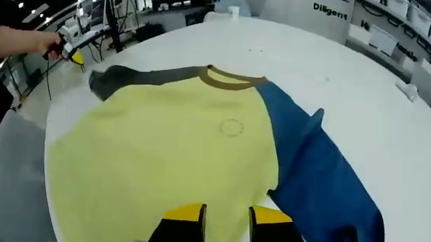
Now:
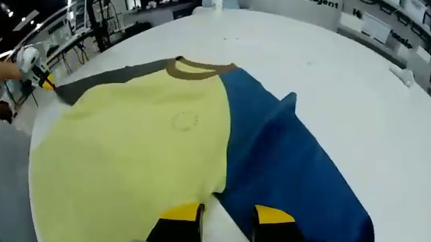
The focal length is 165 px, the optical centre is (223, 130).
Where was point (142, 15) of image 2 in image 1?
[153, 17]
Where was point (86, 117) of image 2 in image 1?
[115, 117]
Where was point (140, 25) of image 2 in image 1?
[152, 26]
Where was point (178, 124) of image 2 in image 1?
[224, 131]
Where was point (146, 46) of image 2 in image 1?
[170, 50]
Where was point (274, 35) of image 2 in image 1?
[294, 49]
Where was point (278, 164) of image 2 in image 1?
[314, 169]
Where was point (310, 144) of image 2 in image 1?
[336, 153]
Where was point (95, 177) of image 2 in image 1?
[136, 180]
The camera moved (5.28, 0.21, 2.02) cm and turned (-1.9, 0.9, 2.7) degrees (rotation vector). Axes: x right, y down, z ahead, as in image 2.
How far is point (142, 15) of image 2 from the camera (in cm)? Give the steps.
Same point in image 1: (153, 17)
Lens distortion: too large to triangulate
Estimated depth ≈ 188.7 cm
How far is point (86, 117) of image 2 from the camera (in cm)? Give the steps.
Same point in image 1: (115, 117)
Lens distortion: too large to triangulate
Estimated depth ≈ 22.2 cm
